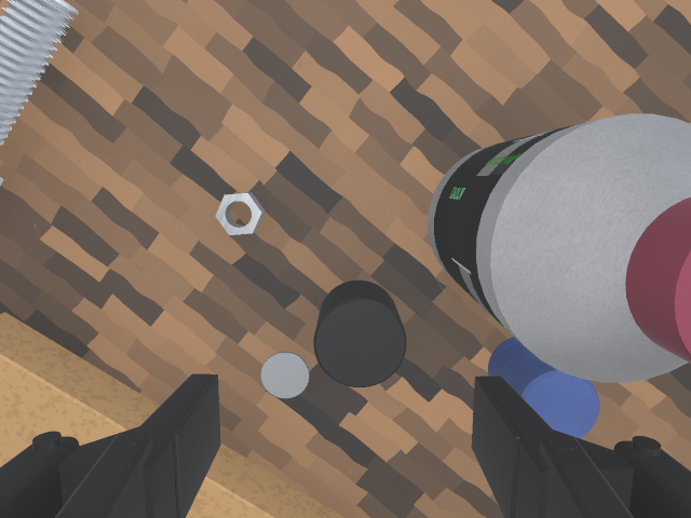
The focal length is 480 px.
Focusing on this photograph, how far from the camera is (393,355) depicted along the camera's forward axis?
0.17 metres

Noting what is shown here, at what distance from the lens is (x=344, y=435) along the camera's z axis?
214 mm

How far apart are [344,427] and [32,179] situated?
0.17m

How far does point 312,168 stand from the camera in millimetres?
195

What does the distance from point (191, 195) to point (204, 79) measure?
46 millimetres

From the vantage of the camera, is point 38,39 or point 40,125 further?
point 40,125

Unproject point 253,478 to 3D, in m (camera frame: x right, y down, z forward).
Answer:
(-0.040, 0.094, 0.206)

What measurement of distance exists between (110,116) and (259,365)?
4.68 inches

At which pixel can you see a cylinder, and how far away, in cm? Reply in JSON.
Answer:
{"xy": [360, 335], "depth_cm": 17.2}

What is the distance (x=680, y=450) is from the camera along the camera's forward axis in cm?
21.4

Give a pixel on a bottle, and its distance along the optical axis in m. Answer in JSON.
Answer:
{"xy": [578, 243], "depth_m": 0.094}

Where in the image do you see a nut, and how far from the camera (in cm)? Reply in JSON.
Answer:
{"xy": [228, 220], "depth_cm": 19.2}

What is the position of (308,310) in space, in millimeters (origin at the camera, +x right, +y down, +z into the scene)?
(-16, 22, 205)

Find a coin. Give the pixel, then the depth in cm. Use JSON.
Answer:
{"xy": [285, 375], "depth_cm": 20.7}

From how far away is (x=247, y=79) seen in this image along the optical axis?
0.19 meters

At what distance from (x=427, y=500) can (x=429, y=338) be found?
0.252 ft

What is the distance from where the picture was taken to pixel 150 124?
0.19 metres

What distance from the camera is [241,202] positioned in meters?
0.20

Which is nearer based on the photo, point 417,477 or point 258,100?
point 258,100

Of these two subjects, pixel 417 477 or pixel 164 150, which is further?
pixel 417 477

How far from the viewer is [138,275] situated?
20.3 cm
